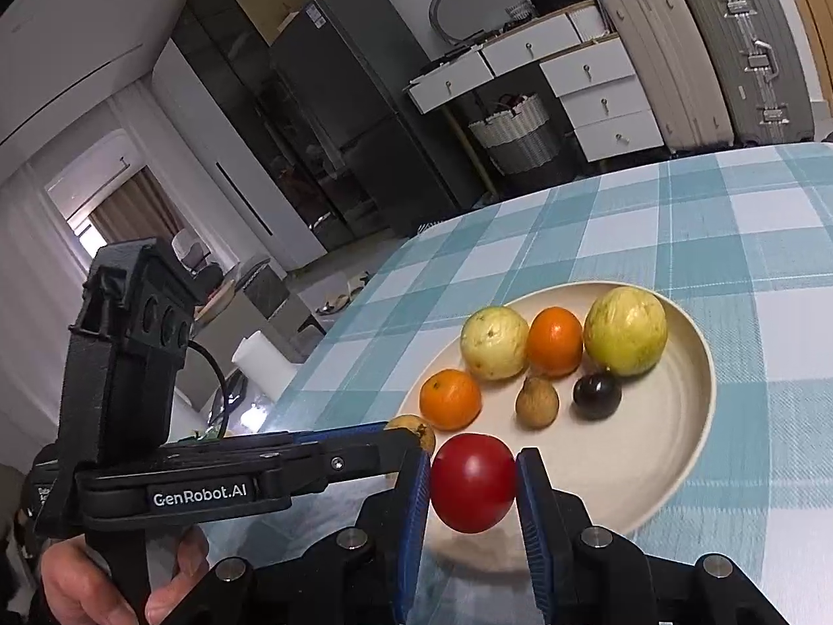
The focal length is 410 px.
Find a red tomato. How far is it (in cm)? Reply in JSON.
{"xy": [473, 490], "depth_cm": 11.3}
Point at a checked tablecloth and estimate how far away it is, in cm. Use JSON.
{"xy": [814, 368], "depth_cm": 15.7}
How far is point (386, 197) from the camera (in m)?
2.28
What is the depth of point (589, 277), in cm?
31.7
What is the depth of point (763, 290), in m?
0.21
